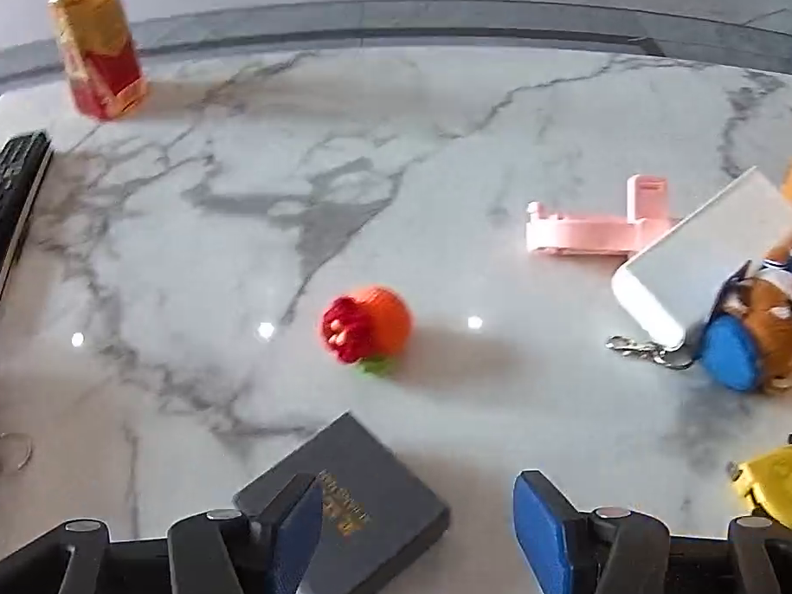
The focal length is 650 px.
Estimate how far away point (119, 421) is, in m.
0.347
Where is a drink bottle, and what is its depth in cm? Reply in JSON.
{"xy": [96, 41], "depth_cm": 48.7}
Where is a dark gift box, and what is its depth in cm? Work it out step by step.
Position in the image: (369, 526)
Edges: (296, 449), (396, 576)
Size in pixels = √((396 − 296)² + (576 − 449)²) = 162 px
True size ≈ 7.6 cm
Depth = focal length × true size ÷ size in pixels = 650 × 7.6 ÷ 162 = 30.5 cm
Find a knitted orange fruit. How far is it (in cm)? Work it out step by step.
Position in the image: (369, 326)
Edges: (322, 342), (411, 313)
Size in pixels = √((411 − 322)² + (342 − 313)²) = 94 px
True size ≈ 5.2 cm
Depth = focal length × true size ÷ size in pixels = 650 × 5.2 ÷ 94 = 36.0 cm
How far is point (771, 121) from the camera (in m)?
0.573
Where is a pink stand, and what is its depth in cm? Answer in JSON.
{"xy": [585, 235], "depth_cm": 41.1}
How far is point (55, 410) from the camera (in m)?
0.349
